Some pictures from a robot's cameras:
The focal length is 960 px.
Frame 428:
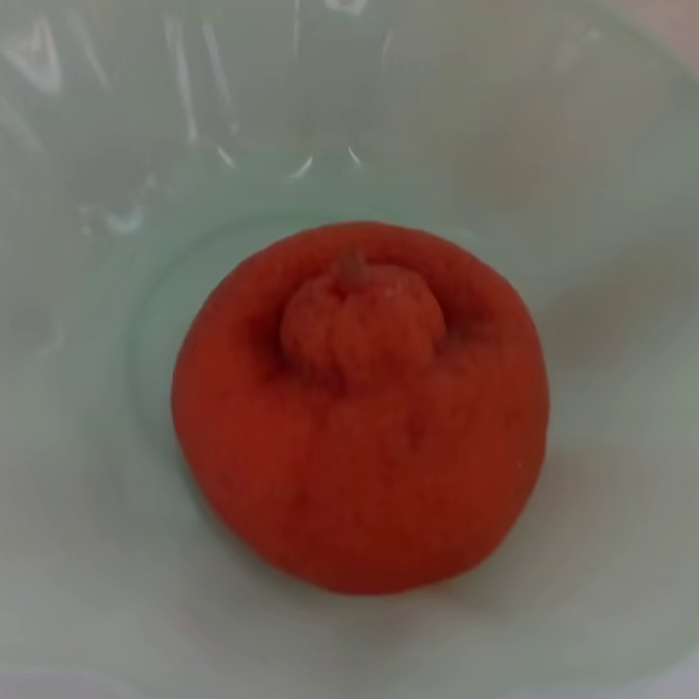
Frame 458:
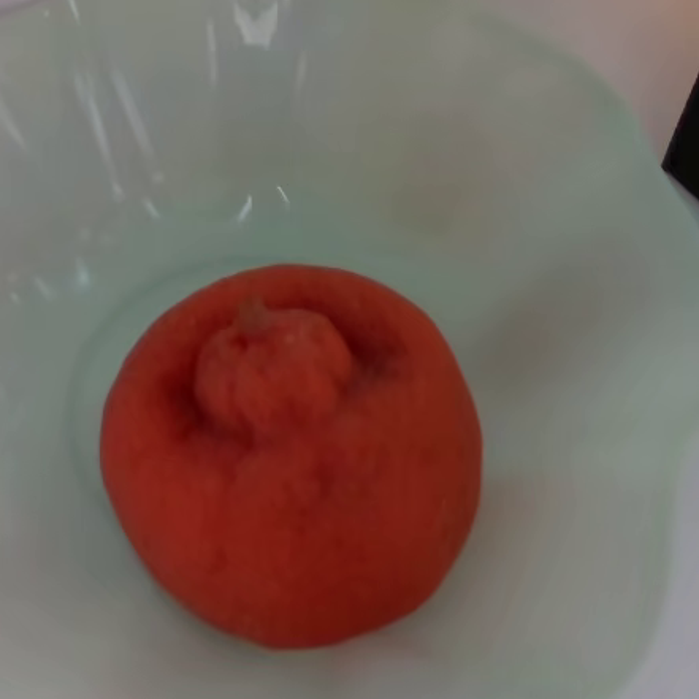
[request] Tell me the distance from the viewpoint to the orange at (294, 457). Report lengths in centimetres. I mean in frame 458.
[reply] 18.4 cm
